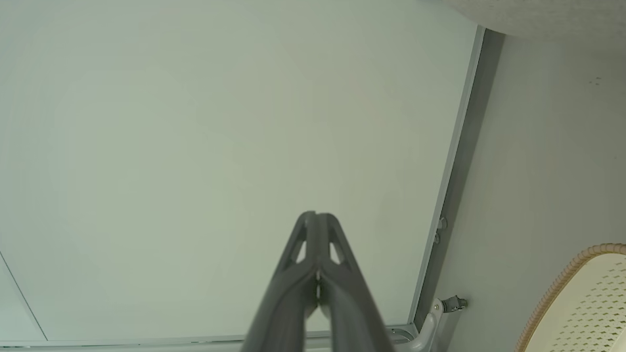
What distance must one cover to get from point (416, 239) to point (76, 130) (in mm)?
883

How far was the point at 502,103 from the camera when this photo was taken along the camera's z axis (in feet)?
2.37

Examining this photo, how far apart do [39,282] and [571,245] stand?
4.146ft

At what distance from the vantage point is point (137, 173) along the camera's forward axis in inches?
29.67

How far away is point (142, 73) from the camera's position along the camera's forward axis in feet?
2.19

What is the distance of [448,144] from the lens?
791 millimetres

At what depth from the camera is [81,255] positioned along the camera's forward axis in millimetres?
832

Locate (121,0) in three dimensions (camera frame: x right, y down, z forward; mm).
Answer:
(-364, -335, 614)

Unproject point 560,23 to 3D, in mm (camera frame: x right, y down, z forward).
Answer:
(177, -109, 234)

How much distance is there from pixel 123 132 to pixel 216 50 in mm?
279

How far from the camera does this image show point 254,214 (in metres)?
0.83

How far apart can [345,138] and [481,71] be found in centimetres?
35.0

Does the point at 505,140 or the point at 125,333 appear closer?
the point at 505,140

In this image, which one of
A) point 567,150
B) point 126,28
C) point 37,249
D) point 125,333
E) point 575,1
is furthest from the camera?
point 125,333

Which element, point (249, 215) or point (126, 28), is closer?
point (126, 28)

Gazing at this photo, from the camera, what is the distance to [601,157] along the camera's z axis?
1.617 ft

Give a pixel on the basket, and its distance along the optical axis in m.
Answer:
[615,339], 0.422 m

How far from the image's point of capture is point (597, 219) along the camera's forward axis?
0.50 m
